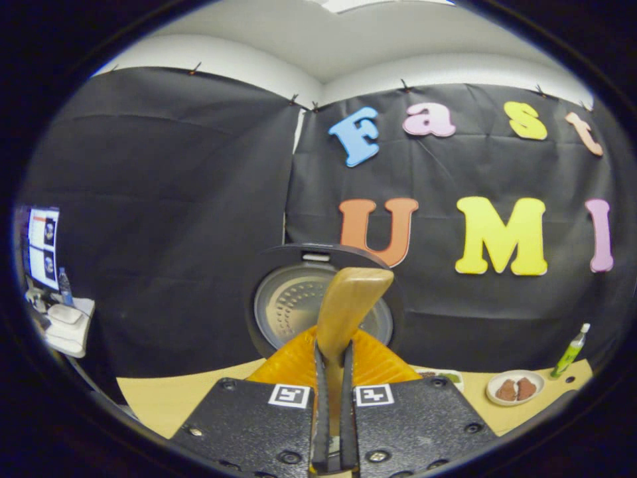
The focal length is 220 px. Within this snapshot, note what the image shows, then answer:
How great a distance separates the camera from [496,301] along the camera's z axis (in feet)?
1.617

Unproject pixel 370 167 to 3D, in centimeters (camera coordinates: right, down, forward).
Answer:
(21.7, -34.3, 84.4)

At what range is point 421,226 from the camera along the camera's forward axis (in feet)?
2.273

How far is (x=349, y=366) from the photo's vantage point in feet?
0.288

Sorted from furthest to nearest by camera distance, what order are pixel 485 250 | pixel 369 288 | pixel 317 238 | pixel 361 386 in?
pixel 317 238 > pixel 485 250 > pixel 369 288 > pixel 361 386

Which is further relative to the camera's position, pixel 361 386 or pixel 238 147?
pixel 238 147

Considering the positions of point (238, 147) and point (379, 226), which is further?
point (238, 147)

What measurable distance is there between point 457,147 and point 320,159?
642 mm

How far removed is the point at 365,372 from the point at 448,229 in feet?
2.326

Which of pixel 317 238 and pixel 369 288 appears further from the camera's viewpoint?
pixel 317 238

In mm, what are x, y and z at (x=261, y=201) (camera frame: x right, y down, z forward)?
(-274, -204, 997)

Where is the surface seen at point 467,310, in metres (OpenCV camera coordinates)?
(0.488, 0.267, 0.545)

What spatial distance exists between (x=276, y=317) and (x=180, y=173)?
0.832 metres

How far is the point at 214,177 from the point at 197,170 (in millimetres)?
94

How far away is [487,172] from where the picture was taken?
56.9 cm

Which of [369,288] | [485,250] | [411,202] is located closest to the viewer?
[369,288]

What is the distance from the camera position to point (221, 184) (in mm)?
875

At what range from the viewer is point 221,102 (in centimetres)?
82.3

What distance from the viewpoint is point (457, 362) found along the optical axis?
0.505m

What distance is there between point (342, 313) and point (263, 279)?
7.59 inches

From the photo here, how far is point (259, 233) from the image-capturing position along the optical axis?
0.975 metres

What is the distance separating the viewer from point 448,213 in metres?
0.649

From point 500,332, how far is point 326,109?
1468 mm
